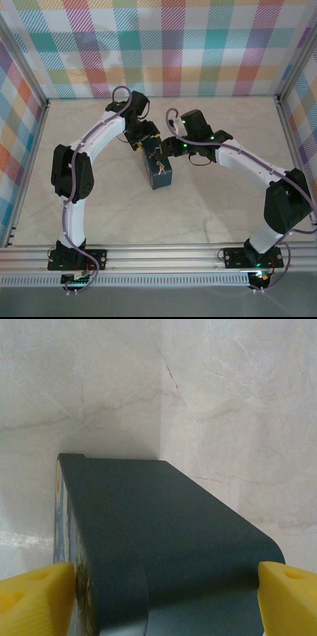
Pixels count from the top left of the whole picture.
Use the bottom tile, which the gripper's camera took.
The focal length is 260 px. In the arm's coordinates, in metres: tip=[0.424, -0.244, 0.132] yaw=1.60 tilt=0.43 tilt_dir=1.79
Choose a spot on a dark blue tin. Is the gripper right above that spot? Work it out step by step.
Dark blue tin: pixel (173, 530)
Spot straight below the gripper: (165, 576)
Gap right in the image ≈ 0.008 m
Gap up in the image ≈ 0.012 m
Image right, in the arm's axes = (cos(yaw), sin(yaw)) = (cos(1.60), sin(1.60)) = (-0.029, 1.000)
Image up, in the arm's axes = (-sin(yaw), cos(yaw)) = (-1.000, -0.029)
Move = gap right · image right + gap up · image up = 0.008 · (-0.029, 1.000) + 0.012 · (-1.000, -0.029) = (-0.012, 0.008) m
Goal = tip + move = (0.424, -0.244) + (-0.012, 0.008) = (0.412, -0.236) m
Distance to move = √((-0.012)² + 0.008²) = 0.014 m
Lined up (within 0.02 m)? 0.014 < 0.02, so yes
